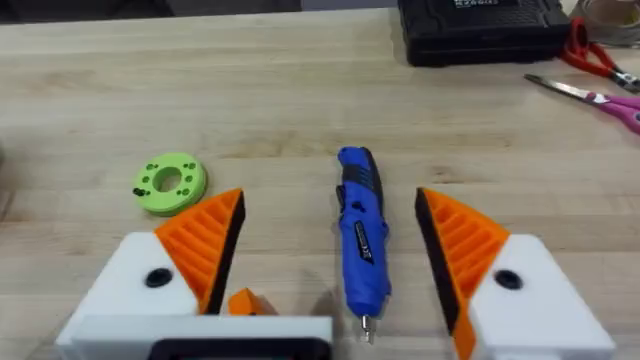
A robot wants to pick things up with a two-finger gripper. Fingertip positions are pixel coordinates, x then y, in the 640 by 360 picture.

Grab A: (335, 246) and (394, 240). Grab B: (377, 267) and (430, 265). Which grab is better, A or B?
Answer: A

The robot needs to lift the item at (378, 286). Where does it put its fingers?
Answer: [[330, 237], [396, 233]]

